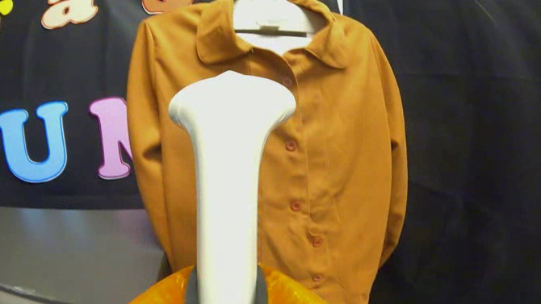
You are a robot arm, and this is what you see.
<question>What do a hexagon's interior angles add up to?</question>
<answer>A hexagon's interior angles add up to 720 degrees.</answer>
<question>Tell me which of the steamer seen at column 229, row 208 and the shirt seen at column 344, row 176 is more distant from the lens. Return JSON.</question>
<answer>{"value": "shirt"}</answer>
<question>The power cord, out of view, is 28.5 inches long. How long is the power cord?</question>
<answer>28.5 inches</answer>
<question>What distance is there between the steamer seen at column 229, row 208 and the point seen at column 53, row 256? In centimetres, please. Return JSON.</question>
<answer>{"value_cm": 36.1}</answer>
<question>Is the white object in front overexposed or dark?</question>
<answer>Very bright, nearly overexposed</answer>
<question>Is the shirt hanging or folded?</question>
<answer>The shirt is hanging upright, spread out.</answer>
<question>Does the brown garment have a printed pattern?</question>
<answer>No, its fabric is a plain, solid colour.</answer>
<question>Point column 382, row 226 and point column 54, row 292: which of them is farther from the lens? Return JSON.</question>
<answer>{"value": "point column 382, row 226"}</answer>
